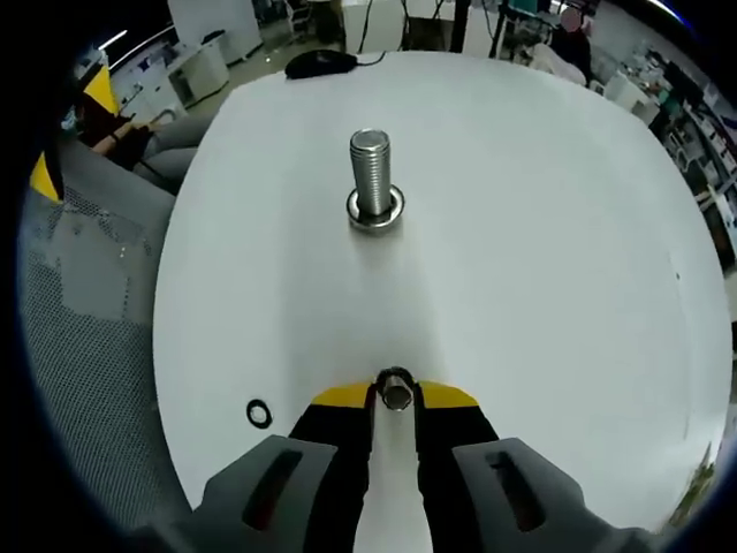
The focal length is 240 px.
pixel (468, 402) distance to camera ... 8.3 centimeters.
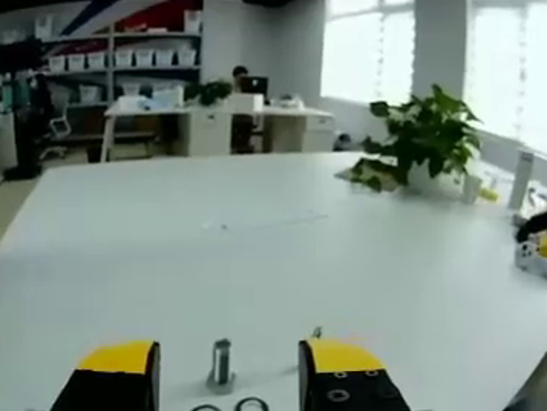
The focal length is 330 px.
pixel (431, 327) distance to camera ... 41.8 centimeters.
